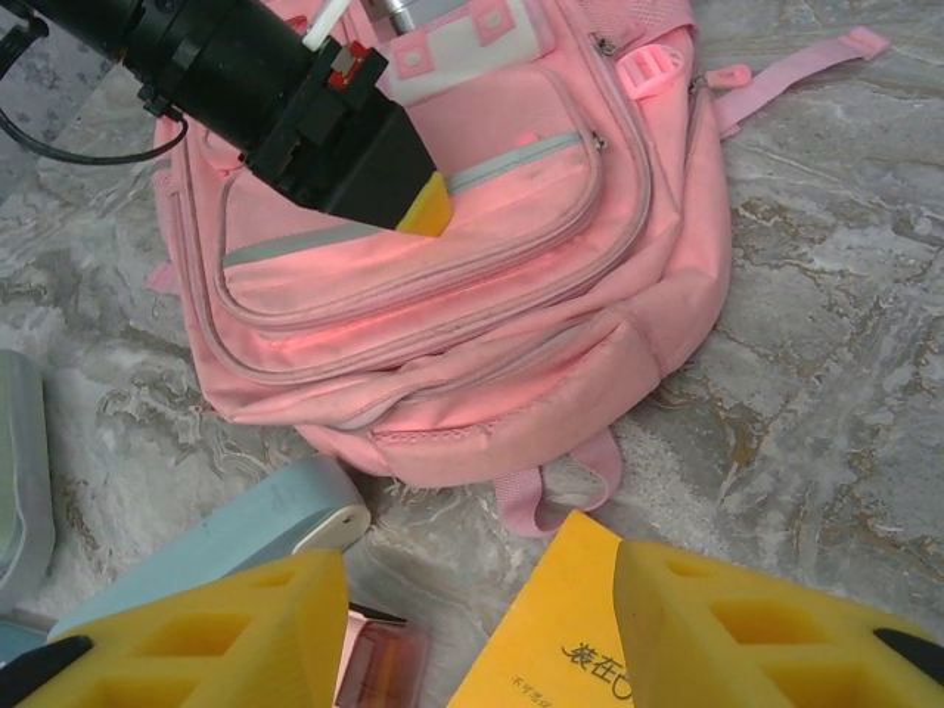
<question>Give me the range from the camera to the pink strap near (519, 493).</question>
<answer>About 290 mm</answer>
<question>Ignoring left-right and up-down, how far ahead of the fingers along the tool axis is the bag near (474, 354)?</question>
<answer>About 164 mm</answer>
<question>The pink strap near (519, 493) right of the gripper? Return a boolean.</question>
<answer>True</answer>
